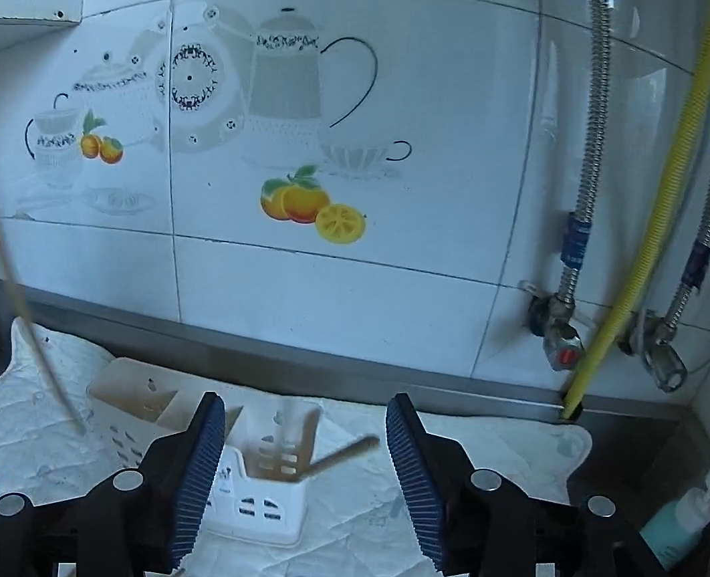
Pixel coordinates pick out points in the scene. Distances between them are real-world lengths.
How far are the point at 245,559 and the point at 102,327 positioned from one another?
0.325m

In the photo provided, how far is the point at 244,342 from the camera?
0.433 m

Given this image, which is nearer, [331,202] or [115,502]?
[115,502]

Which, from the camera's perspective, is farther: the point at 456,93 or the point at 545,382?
the point at 545,382

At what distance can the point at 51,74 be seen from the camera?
1.081ft

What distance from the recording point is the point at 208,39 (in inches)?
12.14

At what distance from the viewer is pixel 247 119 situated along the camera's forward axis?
33.9cm

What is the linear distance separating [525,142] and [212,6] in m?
0.301

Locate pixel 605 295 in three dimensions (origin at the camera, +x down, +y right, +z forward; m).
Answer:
(0.005, 0.250, 0.355)

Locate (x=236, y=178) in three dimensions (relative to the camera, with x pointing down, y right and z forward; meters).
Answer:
(-0.104, -0.109, 0.365)

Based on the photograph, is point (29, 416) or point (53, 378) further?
point (53, 378)

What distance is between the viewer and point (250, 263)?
400mm

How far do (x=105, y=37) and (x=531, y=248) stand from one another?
471mm

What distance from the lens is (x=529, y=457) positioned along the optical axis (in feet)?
1.331

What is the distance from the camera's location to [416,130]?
325mm

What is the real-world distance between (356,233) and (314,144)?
0.088 meters

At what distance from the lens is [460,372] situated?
16.45 inches

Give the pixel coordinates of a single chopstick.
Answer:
[347, 455]
